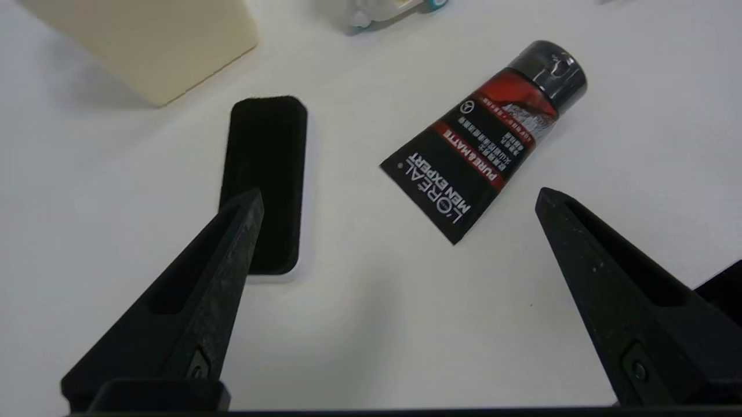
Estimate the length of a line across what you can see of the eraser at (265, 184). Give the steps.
Physical size ≈ 5.6 cm
Endpoints: (222, 182), (303, 187)
Size in the image = sqrt((303 - 222)^2 + (187 - 182)^2) = 81 px
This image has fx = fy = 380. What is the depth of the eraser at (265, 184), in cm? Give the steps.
Depth = focal length * physical size / size in the image = 380 * 5.6 / 81 = 26.3 cm
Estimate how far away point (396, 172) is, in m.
0.26
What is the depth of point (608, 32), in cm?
27.6
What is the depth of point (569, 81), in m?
0.23
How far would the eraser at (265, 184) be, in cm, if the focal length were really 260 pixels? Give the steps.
Depth = focal length * physical size / size in the image = 260 * 5.6 / 81 = 18.0 cm
